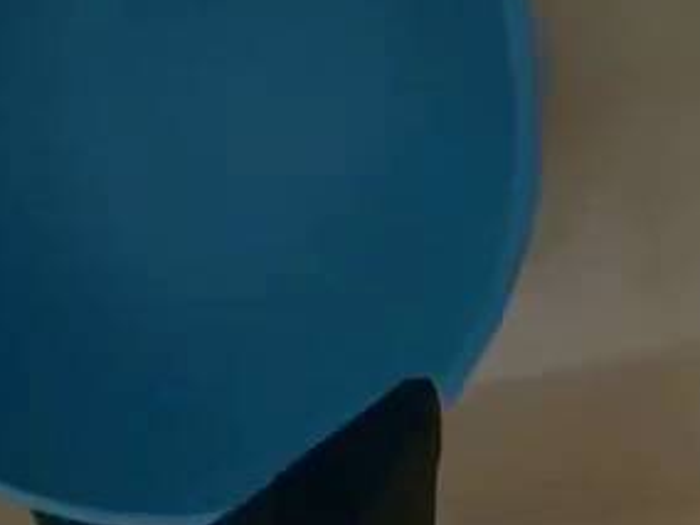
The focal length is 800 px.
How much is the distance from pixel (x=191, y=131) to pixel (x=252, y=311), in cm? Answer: 4.6 cm.
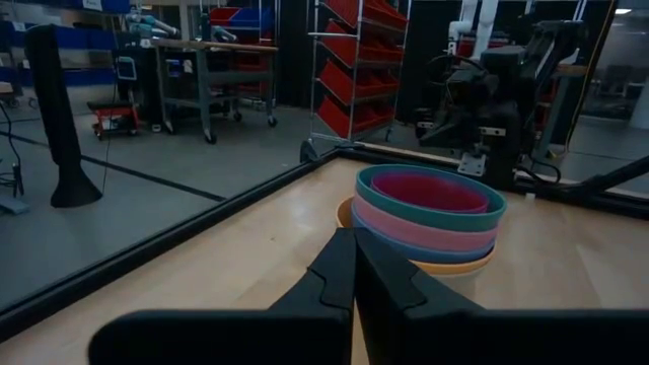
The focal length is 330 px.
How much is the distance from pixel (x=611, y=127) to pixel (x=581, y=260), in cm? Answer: 560.1 cm.
